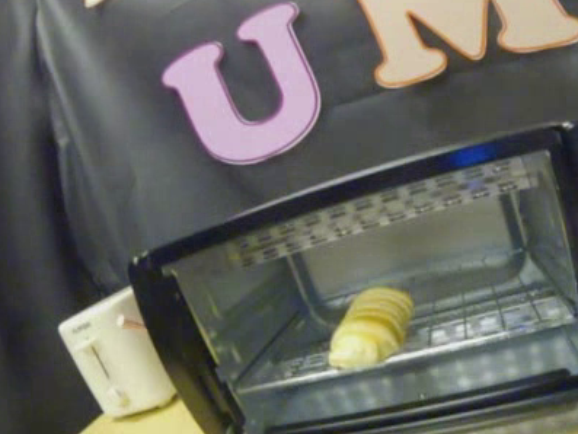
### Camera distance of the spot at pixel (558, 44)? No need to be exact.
0.64 m

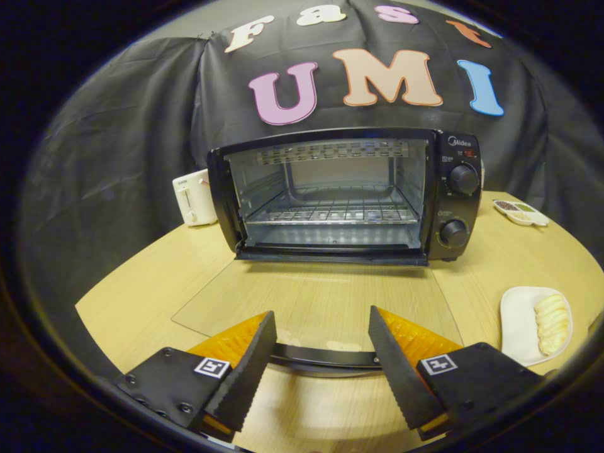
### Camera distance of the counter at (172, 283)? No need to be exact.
0.30 m

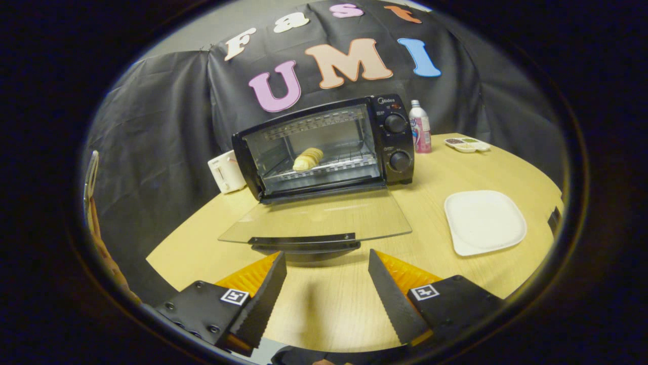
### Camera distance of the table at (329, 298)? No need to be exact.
0.14 m

